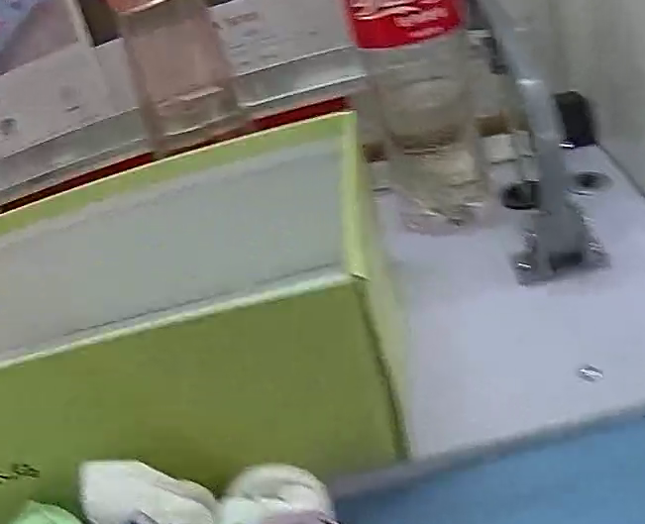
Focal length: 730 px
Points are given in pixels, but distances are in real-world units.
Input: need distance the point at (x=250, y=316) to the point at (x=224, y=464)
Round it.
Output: Around 3 inches.
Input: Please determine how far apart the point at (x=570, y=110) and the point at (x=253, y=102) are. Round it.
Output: About 8 inches apart.
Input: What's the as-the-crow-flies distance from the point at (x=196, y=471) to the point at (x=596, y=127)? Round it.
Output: Looks like 13 inches.
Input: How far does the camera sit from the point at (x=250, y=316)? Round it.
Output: That's 9 inches.
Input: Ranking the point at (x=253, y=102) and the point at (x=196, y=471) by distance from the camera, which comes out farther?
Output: The point at (x=253, y=102) is further.
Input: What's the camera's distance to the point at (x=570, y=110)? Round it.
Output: It's 18 inches away.
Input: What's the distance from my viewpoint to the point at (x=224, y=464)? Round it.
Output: Maybe 11 inches.
